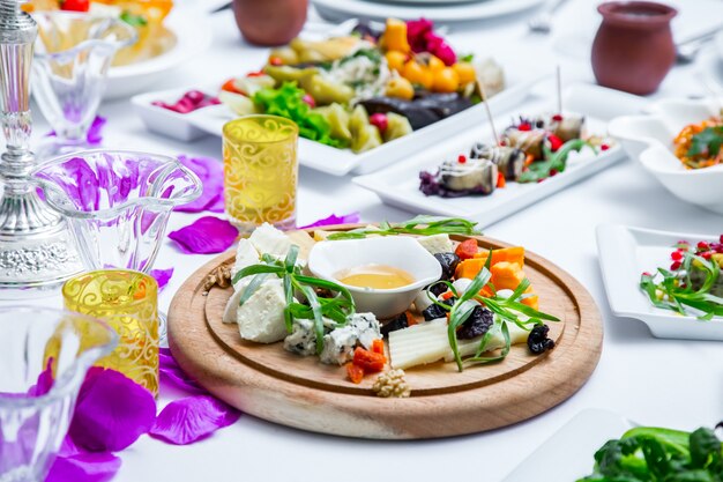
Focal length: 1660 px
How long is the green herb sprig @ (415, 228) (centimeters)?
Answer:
11.7 centimeters.
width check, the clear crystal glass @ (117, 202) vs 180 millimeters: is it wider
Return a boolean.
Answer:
False
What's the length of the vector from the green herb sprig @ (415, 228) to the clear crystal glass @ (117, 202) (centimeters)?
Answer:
23.4 centimeters.
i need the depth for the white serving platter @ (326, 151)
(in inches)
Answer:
59.6 inches.
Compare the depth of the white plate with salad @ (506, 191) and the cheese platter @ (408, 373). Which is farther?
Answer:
The white plate with salad.
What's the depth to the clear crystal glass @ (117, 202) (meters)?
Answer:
1.257 meters.
